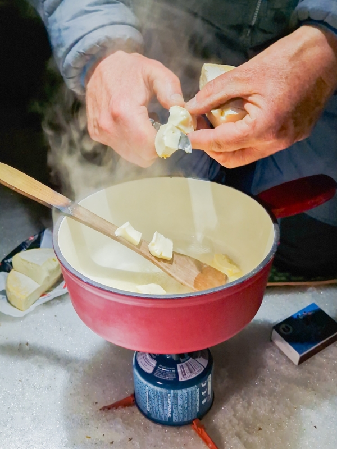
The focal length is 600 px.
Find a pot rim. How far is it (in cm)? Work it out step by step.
Location: (169, 296)
Edge pixels: (64, 267), (275, 252)
Apparent span = √((275 - 64)² + (267 - 252)²) = 212 px
True span ≈ 22.8 cm
Depth = focal length · true span / apparent span = 600 · 22.8 / 212 = 64.5 cm
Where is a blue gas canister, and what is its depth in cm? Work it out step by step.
Location: (173, 386)
Edge pixels: (134, 386), (212, 385)
Apparent span = √((212 - 134)² + (386 - 385)²) = 78 px
True span ≈ 10.0 cm
Depth = focal length · true span / apparent span = 600 · 10.0 / 78 = 76.9 cm
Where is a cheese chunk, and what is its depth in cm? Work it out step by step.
Location: (230, 106)
Edge pixels: (209, 64), (230, 121)
Apparent span = √((230 - 209)² + (121 - 64)²) = 61 px
True span ≈ 7.0 cm
Depth = focal length · true span / apparent span = 600 · 7.0 / 61 = 68.9 cm
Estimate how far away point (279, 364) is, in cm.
86.7
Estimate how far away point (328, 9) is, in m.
0.653
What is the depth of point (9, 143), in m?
1.032
